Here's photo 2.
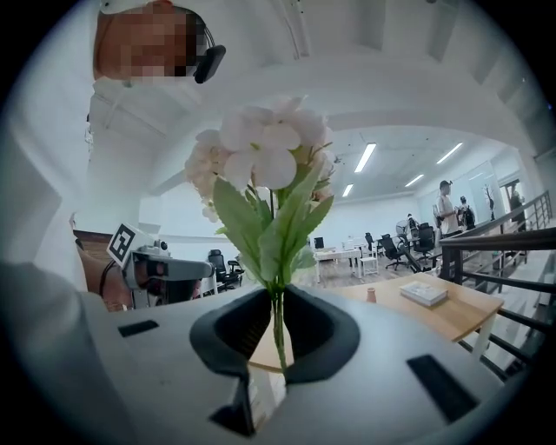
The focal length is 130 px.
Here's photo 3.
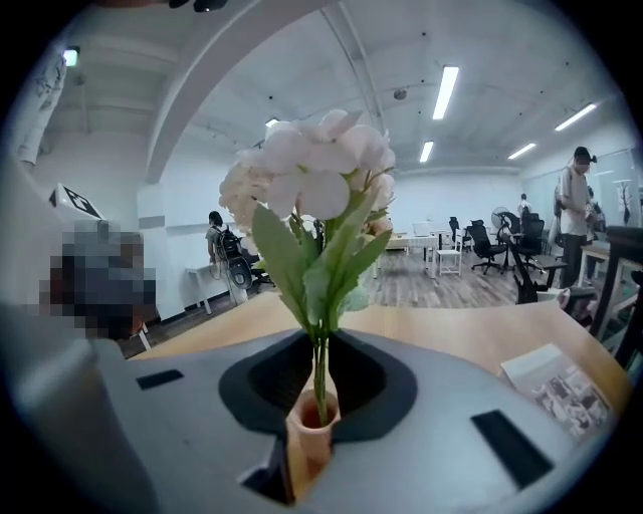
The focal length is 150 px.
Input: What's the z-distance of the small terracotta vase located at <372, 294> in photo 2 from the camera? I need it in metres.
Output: Around 0.52 m.
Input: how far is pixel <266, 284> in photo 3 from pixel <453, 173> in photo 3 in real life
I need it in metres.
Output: It comes to 6.63 m.
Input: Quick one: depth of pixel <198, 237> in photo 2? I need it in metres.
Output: About 2.88 m from the camera.
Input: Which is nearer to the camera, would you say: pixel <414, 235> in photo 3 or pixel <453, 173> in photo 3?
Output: Pixel <414, 235> in photo 3.
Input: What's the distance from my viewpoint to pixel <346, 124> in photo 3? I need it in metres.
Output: Pixel <346, 124> in photo 3 sits about 0.07 m away.
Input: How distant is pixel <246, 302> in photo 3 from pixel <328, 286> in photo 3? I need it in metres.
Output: I'd say 0.67 m.
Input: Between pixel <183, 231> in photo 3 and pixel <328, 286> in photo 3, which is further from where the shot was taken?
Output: Pixel <183, 231> in photo 3 is further.
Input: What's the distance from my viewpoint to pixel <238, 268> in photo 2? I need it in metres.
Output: About 3.76 m from the camera.
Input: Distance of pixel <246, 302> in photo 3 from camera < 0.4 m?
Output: no
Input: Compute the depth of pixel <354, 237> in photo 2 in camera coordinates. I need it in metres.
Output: It's about 5.56 m away.
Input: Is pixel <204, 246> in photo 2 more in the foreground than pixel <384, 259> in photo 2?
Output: yes
